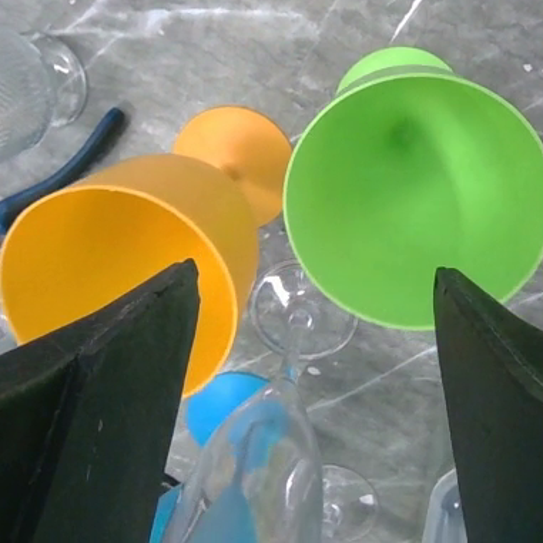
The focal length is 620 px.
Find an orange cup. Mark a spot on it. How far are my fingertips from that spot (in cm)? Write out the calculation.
Where the fingertips would meet: at (312, 276), depth: about 14.9 cm
Orange cup: at (176, 207), depth: about 19.6 cm
Forward = object depth - fingertip depth = 19.6 - 14.9 = 4.7 cm
Right of the fingertips: about -4.5 cm
Down from the fingertips: about -1.6 cm
Total distance = sqrt(forward^2 + right^2 + down^2) = sqrt(4.7^2 + (-4.5)^2 + (-1.6)^2) = 6.7 cm
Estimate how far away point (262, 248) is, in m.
0.378
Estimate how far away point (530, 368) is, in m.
0.083
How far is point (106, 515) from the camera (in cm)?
9.1
